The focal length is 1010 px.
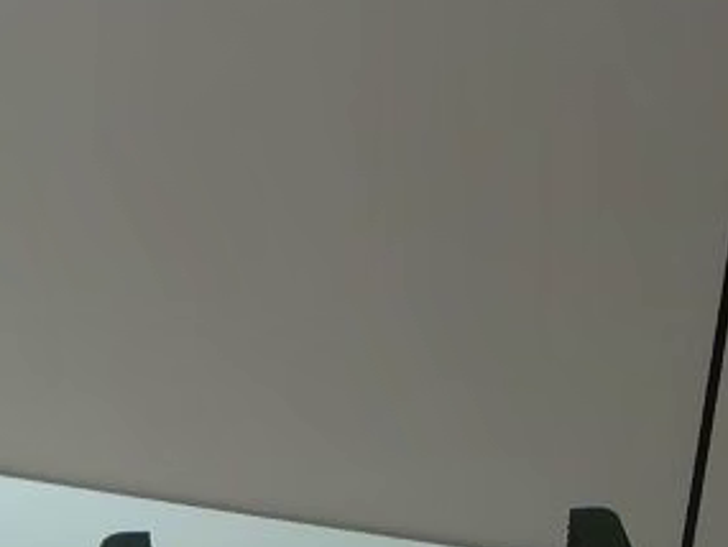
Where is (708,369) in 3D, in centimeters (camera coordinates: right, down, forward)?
(13.2, 3.7, 38.9)

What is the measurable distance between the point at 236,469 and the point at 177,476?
0.03 meters

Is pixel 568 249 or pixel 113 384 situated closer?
pixel 568 249

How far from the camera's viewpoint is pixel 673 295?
0.38 metres

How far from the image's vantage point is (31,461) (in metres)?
0.49

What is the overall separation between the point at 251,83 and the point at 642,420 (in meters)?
0.20

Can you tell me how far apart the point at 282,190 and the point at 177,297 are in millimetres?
71

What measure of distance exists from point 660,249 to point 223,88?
178 millimetres

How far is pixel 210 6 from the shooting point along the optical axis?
384 mm

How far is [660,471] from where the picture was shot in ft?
1.34

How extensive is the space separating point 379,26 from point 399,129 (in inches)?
1.54

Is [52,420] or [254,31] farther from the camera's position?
[52,420]

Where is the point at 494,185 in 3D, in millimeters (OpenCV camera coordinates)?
(49, -33, 382)

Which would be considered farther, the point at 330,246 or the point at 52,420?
the point at 52,420

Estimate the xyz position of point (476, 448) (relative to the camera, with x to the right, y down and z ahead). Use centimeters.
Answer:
(4.7, 7.3, 42.5)

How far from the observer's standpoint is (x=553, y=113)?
367mm

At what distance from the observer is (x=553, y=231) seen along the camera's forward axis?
383 millimetres

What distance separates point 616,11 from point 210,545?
28.3 cm

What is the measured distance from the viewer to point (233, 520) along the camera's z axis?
1.523ft

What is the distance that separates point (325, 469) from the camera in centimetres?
44.7

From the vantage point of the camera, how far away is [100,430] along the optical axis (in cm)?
47.0
